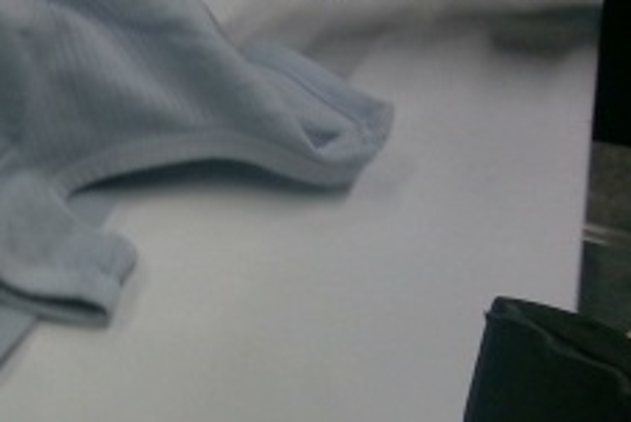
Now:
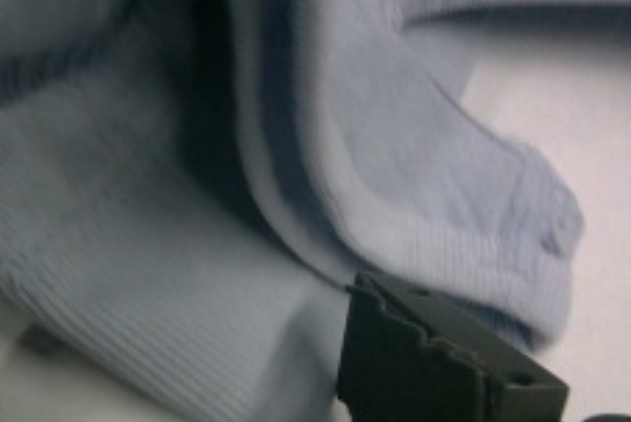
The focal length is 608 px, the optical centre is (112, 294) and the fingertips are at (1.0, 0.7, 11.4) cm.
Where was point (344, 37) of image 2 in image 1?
[11, 204]
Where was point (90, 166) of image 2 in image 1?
out of view
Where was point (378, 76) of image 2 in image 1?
[33, 217]
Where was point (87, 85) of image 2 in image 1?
out of view
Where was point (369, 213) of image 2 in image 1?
[16, 270]
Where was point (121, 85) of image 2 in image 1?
out of view
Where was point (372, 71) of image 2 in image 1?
[30, 215]
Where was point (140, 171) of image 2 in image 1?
out of view
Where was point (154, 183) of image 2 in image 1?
out of view
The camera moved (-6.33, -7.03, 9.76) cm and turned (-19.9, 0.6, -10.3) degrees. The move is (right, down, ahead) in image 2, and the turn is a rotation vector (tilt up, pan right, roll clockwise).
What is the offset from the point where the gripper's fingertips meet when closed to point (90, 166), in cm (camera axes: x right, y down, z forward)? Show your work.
Same point in image 1: out of view, so can't triangulate
Estimated depth ≈ 10.5 cm
Right of the camera = (x - centre x) · depth / focal length = (90 - 112) · 10.5 / 608 = -0.4 cm
Down from the camera = (y - centre y) · depth / focal length = (166 - 294) · 10.5 / 608 = -2.2 cm
Offset = (right, down, depth) - fingertips = (-0.4, -2.2, 10.5) - (1.0, 0.7, 11.4) = (-1.4, -2.9, -0.9) cm
Between the fingers? no
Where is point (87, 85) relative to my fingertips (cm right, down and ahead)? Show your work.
Same point in image 1: out of view, so can't triangulate
Estimated depth ≈ 10.8 cm
Right of the camera = (x - centre x) · depth / focal length = (87 - 112) · 10.8 / 608 = -0.4 cm
Down from the camera = (y - centre y) · depth / focal length = (85 - 294) · 10.8 / 608 = -3.7 cm
Offset = (right, down, depth) - fingertips = (-0.4, -3.7, 10.8) - (1.0, 0.7, 11.4) = (-1.4, -4.4, -0.6) cm
Between the fingers? no
